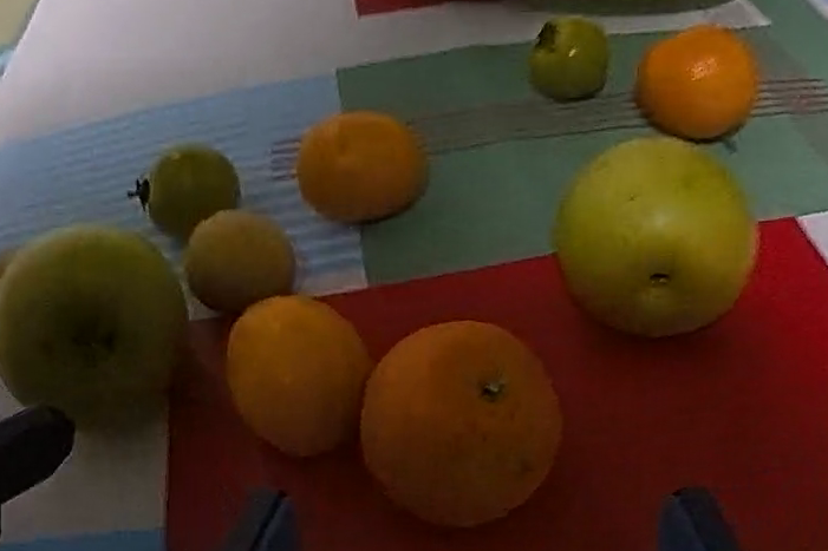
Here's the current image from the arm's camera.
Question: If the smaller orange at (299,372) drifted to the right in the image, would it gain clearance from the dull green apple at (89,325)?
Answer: yes

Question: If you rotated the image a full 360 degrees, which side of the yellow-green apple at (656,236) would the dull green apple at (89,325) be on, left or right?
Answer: left

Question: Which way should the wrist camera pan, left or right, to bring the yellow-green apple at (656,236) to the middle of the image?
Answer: right

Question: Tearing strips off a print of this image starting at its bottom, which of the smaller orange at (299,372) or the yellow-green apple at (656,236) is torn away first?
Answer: the smaller orange

